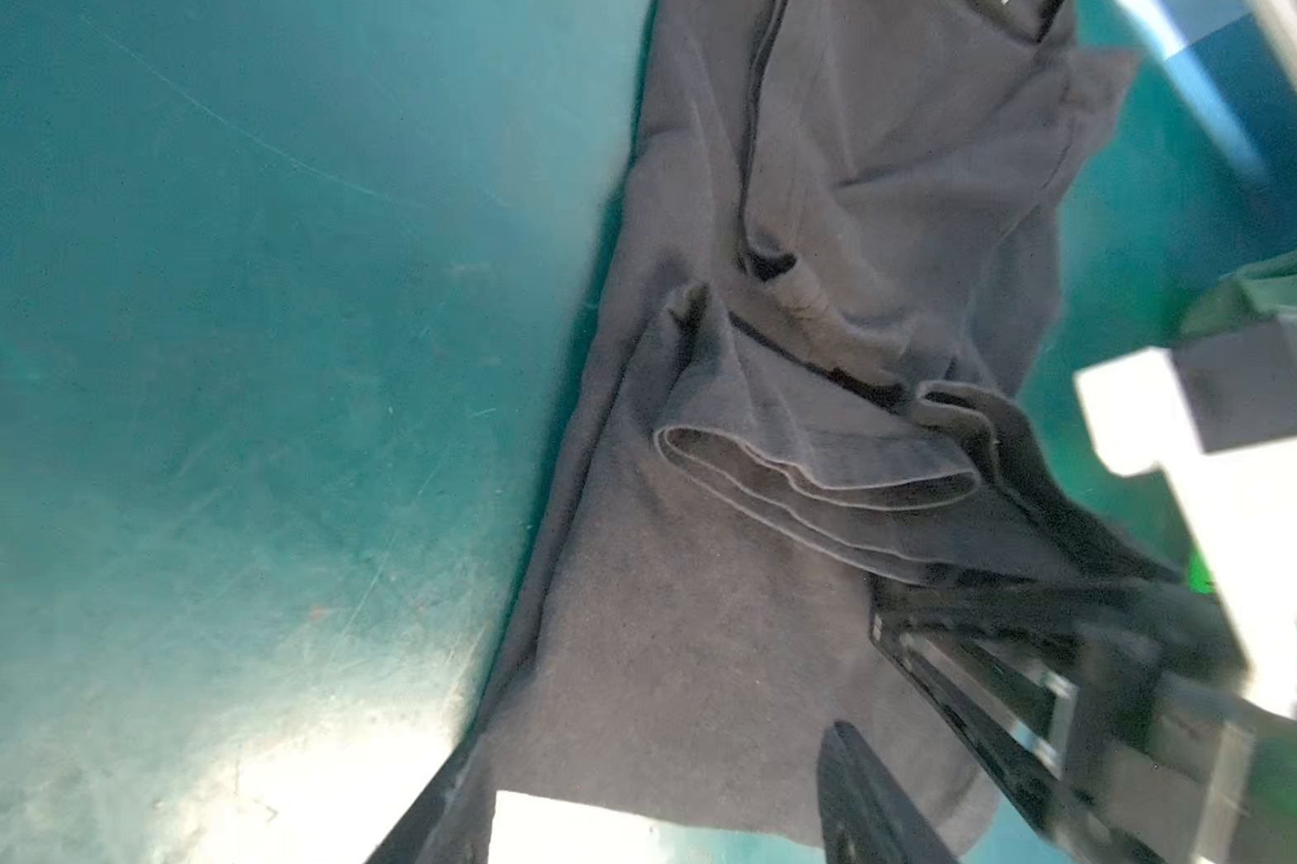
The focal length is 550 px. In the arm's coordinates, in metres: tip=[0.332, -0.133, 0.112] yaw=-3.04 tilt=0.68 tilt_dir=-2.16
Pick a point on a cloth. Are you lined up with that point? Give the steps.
Cloth: at (773, 423)
Where the gripper would land, going straight down: (507, 585)
Offset right in the picture ≈ 0.076 m
Offset up in the picture ≈ 0.050 m
Picture right, in the arm's axes = (cos(yaw), sin(yaw)) = (cos(-3.04), sin(-3.04)) = (-0.995, -0.101)
Picture up, in the arm's axes = (-sin(yaw), cos(yaw)) = (0.101, -0.995)
Move = offset right × picture right + offset up × picture up = 0.076 × (-0.995, -0.101) + 0.050 × (0.101, -0.995) = (-0.071, -0.057) m
Goal = tip + move = (0.332, -0.133) + (-0.071, -0.057) = (0.261, -0.190) m
Length of the move = √((-0.071)² + (-0.057)²) = 0.091 m
Lined up (within 0.02 m)? 0.091 ≥ 0.02, so no
